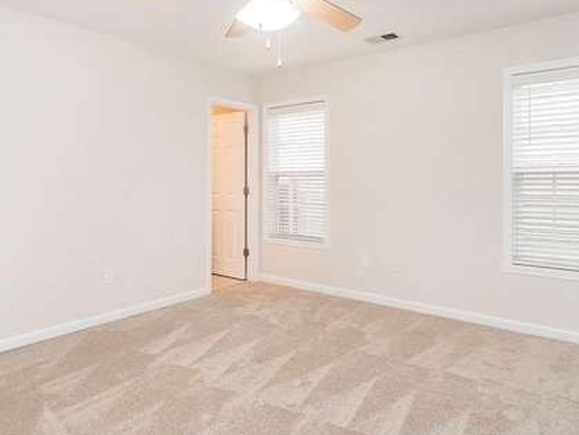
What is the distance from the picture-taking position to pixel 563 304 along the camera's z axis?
354 cm

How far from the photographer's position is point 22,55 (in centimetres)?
316

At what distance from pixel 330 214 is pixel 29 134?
9.59ft

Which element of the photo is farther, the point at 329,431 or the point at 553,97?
the point at 553,97

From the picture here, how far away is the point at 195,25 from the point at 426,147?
230 cm

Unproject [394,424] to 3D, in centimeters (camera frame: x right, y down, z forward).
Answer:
(53, 104, 233)

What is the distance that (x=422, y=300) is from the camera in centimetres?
424

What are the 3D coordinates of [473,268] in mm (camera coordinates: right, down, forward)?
(1591, 434, 3935)

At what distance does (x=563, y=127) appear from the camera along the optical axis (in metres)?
3.45

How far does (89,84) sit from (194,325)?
2204mm

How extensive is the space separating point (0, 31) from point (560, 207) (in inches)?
173

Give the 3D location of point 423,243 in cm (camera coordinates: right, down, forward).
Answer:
(125, 23, 420)

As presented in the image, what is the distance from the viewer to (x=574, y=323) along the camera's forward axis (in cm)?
350

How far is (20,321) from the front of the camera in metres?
3.30

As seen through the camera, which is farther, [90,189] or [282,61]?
[282,61]

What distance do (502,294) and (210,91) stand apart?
11.2ft

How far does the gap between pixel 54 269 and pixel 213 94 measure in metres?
2.37

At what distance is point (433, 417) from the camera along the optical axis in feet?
7.88

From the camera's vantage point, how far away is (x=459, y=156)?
3929mm

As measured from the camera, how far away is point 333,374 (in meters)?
2.88

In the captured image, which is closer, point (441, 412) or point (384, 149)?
point (441, 412)

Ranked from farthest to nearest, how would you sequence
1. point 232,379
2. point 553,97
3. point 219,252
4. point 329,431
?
point 219,252 > point 553,97 > point 232,379 > point 329,431

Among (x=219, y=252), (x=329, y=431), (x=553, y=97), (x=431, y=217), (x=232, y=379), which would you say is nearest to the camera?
(x=329, y=431)
